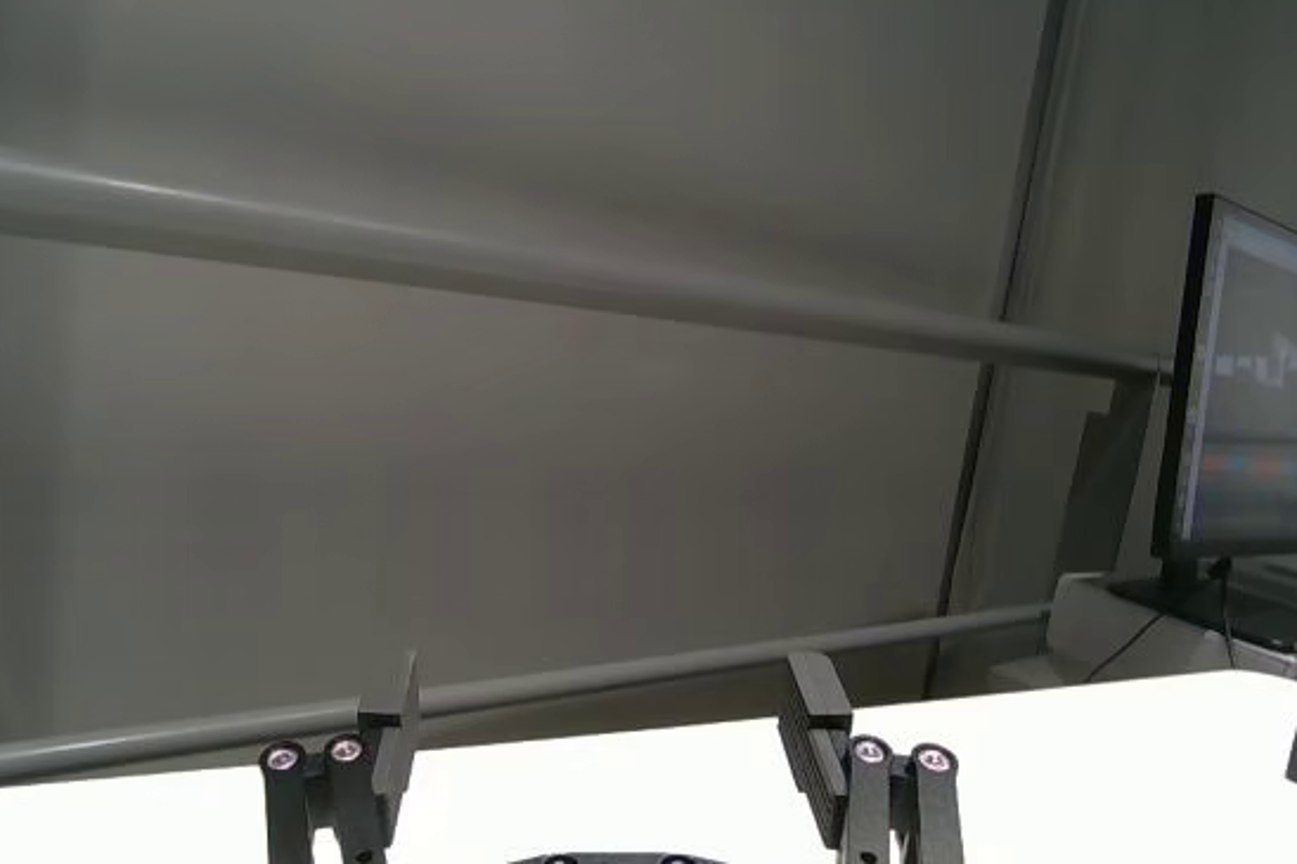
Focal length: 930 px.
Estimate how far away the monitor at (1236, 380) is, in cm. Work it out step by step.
Real span ≈ 37.4 cm
Endpoints: (1236, 204), (1236, 555)
Apparent span = 555 − 204 = 351 px
Distance = focal length × real span / apparent span = 930 × 37.4 / 351 = 99.1 cm
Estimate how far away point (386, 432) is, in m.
0.863
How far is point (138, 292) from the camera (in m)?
0.726
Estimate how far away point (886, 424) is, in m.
1.275
